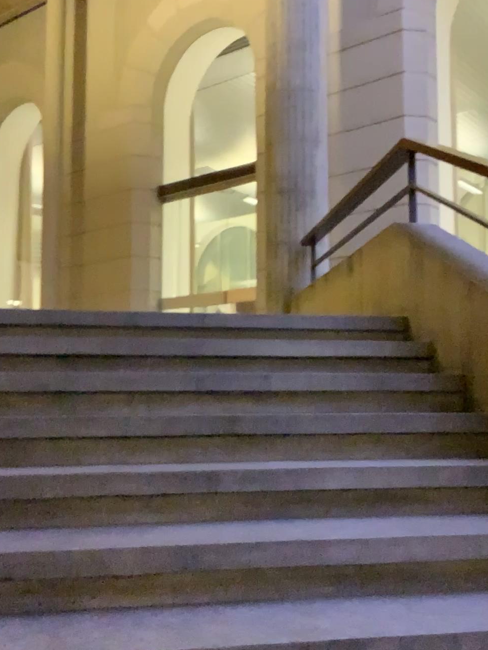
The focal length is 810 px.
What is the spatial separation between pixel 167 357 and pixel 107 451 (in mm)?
720

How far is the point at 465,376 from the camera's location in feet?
10.4

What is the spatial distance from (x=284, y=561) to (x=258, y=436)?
27.7 inches

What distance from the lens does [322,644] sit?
1715 mm

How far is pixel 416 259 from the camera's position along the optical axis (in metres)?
3.69

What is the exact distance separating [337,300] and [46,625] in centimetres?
325

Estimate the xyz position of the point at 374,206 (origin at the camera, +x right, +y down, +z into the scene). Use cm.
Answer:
(74, -67, 456)

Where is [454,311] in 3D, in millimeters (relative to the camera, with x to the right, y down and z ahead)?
(866, -53, 3300)

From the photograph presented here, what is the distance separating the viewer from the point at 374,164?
450 cm

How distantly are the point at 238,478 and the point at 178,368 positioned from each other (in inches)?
29.8

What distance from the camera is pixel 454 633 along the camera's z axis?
1766 millimetres

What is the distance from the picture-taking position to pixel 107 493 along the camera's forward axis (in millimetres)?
2358

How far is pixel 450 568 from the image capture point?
213cm

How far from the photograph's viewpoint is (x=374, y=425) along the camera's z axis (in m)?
2.82

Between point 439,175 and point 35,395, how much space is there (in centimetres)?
225

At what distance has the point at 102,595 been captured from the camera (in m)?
1.96

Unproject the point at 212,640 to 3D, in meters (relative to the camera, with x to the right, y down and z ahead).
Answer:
(-0.06, 0.65, 1.67)
